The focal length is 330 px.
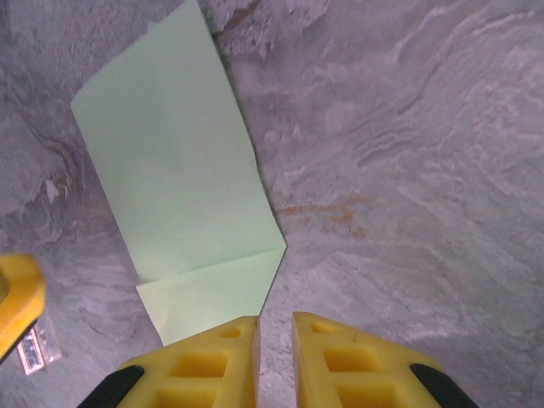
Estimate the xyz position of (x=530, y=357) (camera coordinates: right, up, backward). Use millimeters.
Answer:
(68, -41, -87)

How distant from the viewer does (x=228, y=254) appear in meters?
0.149

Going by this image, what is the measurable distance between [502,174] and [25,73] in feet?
0.971

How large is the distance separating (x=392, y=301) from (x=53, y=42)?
23.9 centimetres

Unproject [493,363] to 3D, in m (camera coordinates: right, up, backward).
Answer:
(0.062, -0.045, -0.093)

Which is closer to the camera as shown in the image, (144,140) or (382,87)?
(382,87)

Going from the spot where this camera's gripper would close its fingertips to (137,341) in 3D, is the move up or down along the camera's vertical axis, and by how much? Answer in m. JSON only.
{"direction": "down", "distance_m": 0.057}

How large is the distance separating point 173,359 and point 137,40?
147mm

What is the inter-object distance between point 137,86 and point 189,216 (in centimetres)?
7.0

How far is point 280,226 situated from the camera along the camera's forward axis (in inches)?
5.04

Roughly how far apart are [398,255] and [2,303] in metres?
0.147

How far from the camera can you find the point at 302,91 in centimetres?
11.1

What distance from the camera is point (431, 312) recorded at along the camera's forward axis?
10.0 centimetres

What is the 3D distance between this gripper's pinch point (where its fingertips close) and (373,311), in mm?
38

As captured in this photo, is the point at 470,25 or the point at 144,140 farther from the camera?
the point at 144,140

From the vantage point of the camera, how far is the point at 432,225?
95 mm

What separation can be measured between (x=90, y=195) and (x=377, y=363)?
0.209 m

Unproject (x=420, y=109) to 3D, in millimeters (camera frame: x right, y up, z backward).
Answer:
(40, 26, -91)

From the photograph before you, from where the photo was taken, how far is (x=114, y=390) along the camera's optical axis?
5.7cm

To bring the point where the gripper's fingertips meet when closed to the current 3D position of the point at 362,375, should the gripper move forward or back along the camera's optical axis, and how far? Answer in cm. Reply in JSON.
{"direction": "back", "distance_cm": 3.3}

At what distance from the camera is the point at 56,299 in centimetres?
29.9

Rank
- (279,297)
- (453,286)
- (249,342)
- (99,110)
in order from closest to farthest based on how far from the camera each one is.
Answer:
(249,342)
(453,286)
(279,297)
(99,110)

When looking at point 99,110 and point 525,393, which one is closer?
point 525,393

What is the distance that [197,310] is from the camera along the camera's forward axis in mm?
172

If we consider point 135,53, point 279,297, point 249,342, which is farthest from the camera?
point 135,53

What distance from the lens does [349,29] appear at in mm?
97

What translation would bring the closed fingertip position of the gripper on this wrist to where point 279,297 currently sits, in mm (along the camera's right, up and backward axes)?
(1, -3, -43)
